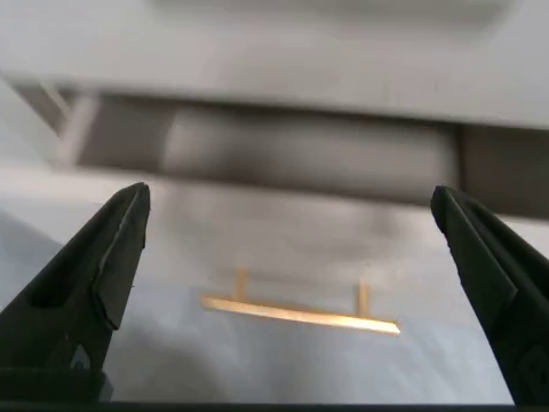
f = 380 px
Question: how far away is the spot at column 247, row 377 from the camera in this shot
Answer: Around 62cm.

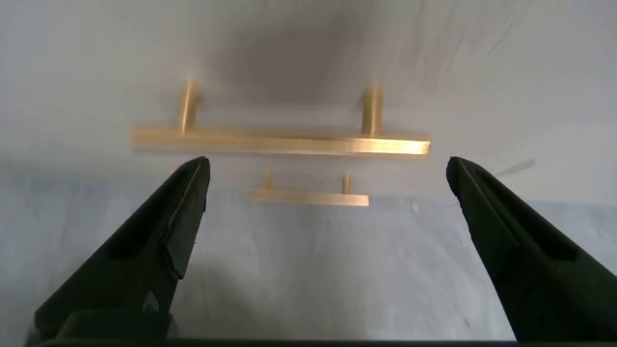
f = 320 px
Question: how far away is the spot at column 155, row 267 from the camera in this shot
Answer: Around 8cm.

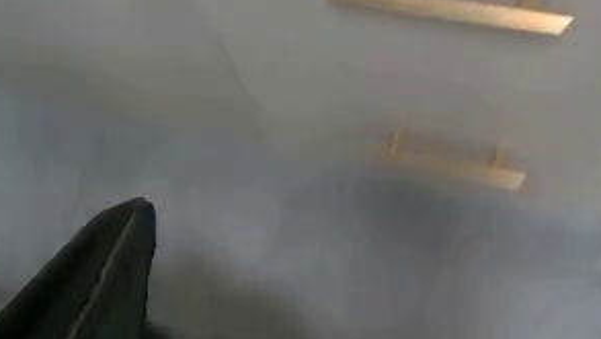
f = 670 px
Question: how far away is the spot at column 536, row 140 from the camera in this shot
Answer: Around 56cm.

